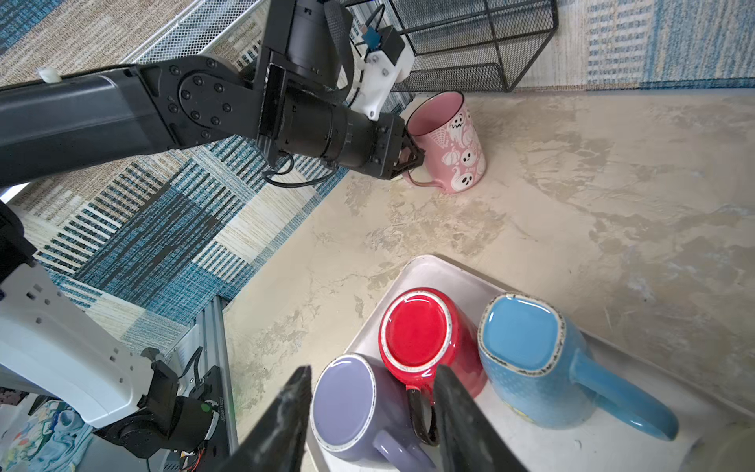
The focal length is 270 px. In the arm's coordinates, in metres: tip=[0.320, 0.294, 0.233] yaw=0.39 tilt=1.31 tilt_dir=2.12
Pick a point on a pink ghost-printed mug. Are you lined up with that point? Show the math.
Pink ghost-printed mug: pixel (449, 142)
Spot straight below the gripper: (503, 460)
Error right in the picture: about 0.058 m, ignoring height (the point only appears left of the landing spot because of the viewpoint)
Error up in the picture: about 0.301 m
Picture right, in the arm's axes = (cos(yaw), sin(yaw)) = (cos(0.39), sin(0.39)) = (0.925, 0.380)
Picture up, in the arm's axes = (-sin(yaw), cos(yaw)) = (-0.380, 0.925)
Move = error right * picture right + error up * picture up = 0.058 * (0.925, 0.380) + 0.301 * (-0.380, 0.925) = (-0.061, 0.300) m
Goal = tip + move = (0.320, 0.294) + (-0.061, 0.300) = (0.259, 0.594) m
Length of the move = sqrt((-0.061)^2 + 0.300^2) = 0.306 m
Lined up (within 0.02 m)? 0.306 >= 0.02, so no
